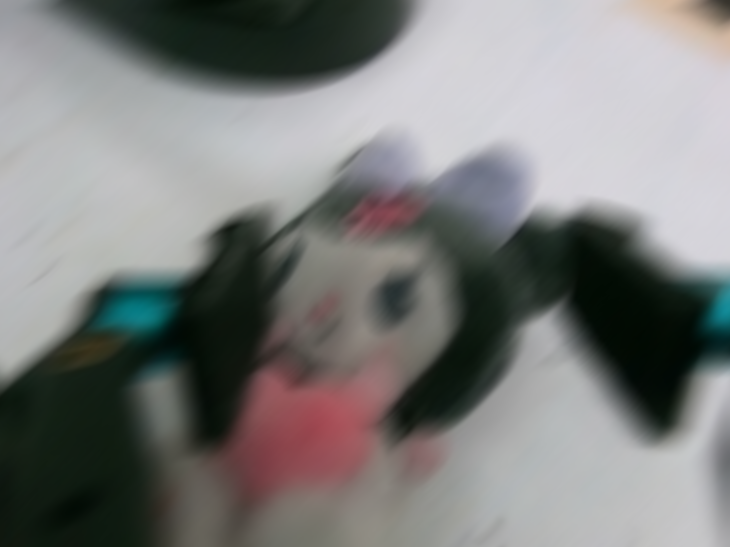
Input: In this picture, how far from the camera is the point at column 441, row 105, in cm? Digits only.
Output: 20.4
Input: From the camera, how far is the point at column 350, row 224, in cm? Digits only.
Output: 10.0
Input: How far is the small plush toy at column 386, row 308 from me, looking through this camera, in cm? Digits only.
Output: 9.5
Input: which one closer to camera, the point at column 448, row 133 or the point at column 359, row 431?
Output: point at column 359, row 431
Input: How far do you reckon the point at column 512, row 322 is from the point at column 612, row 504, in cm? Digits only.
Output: 8.3
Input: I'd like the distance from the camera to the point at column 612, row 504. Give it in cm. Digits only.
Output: 14.0
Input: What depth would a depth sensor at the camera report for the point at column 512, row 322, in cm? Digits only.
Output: 9.8
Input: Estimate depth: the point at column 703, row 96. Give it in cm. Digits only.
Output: 23.2
